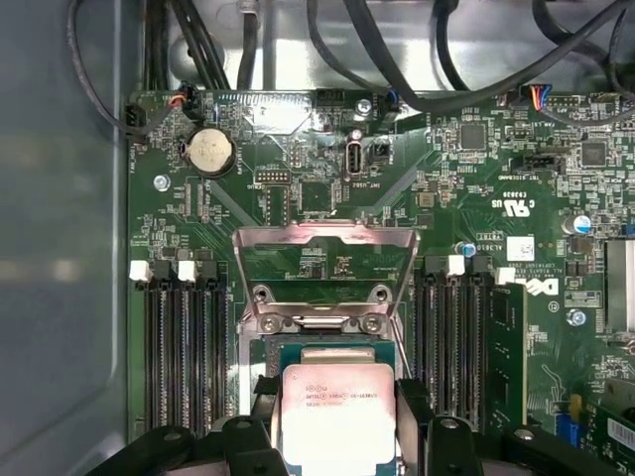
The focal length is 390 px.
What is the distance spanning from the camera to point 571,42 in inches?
6.74

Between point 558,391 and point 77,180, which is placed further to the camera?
point 558,391

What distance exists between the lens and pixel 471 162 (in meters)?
0.187

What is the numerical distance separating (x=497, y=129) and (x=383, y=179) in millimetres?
61

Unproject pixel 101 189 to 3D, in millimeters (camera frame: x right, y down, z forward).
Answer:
(-94, -23, 170)

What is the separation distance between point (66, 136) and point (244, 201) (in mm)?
75

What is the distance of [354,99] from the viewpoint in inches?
7.39

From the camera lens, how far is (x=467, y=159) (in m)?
0.188

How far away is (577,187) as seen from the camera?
18.8cm

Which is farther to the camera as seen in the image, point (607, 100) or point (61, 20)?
point (607, 100)

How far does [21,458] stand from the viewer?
0.123 metres

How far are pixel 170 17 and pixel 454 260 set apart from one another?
0.188m

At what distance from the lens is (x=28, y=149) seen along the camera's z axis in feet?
0.413

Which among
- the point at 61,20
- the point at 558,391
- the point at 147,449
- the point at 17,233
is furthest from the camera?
the point at 558,391

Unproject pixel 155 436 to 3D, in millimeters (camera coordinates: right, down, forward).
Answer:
(-43, 51, 102)

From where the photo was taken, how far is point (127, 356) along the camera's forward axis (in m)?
0.184

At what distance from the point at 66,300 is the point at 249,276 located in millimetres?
73
